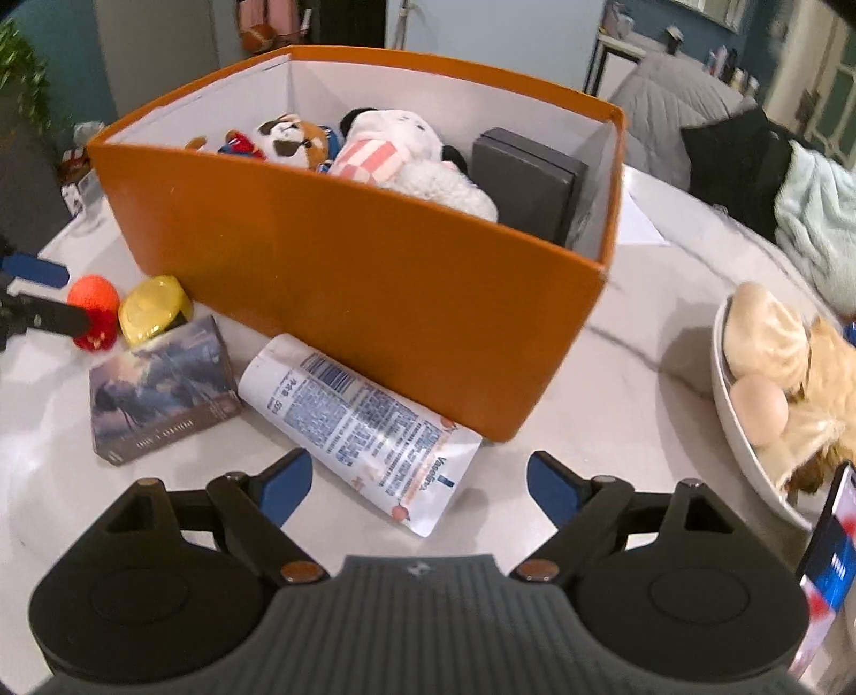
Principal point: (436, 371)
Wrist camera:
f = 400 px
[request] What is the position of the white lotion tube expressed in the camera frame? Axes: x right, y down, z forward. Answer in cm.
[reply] (-2.9, 2.9, 17.9)
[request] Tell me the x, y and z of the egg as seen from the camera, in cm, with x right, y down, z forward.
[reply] (19.2, 2.8, 16.7)
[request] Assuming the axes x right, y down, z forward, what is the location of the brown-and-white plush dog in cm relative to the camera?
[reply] (-10.0, -16.7, 25.3)
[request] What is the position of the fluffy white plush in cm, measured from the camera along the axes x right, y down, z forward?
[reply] (1.4, -9.1, 19.6)
